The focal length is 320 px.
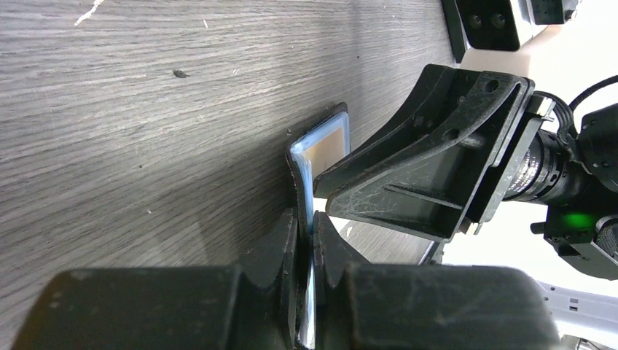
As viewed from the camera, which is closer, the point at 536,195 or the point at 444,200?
the point at 444,200

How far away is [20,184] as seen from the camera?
97 mm

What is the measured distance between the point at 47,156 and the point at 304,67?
14.3cm

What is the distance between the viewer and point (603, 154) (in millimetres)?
192

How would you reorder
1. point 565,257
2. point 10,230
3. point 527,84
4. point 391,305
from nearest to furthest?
point 391,305, point 10,230, point 527,84, point 565,257

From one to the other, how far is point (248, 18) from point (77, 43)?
8.0 centimetres

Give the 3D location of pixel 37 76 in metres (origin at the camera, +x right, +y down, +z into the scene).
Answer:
(-0.084, -0.031, 0.096)

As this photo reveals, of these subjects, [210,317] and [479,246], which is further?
[479,246]

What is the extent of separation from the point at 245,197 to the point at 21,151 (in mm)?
99

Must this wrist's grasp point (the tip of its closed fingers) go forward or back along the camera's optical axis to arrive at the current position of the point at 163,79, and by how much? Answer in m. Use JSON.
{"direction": "back", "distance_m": 0.021}

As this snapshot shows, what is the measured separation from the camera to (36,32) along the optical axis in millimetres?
95

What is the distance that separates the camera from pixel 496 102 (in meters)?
0.164

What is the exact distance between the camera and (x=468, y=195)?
0.182m

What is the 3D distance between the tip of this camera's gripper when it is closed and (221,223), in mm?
46

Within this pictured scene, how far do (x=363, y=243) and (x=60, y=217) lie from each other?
0.263 metres

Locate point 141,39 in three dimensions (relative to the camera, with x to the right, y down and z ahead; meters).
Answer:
(-0.064, -0.052, 0.119)

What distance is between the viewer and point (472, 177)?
18.0cm

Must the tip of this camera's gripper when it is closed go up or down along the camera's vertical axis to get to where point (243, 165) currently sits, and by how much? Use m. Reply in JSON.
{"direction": "up", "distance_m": 0.024}

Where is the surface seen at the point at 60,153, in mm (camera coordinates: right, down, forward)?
(-83, -7, 104)

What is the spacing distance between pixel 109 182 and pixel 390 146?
0.507 ft

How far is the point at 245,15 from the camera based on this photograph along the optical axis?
15.6 centimetres

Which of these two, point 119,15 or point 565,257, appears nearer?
point 119,15

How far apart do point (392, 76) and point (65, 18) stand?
274 mm

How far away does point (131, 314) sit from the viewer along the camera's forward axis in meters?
0.031

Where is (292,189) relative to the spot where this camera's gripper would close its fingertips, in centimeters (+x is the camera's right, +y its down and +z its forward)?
(-0.8, -0.9, 6.2)

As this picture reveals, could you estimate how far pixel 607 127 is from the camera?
0.625 ft

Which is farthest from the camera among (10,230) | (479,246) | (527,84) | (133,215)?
(479,246)
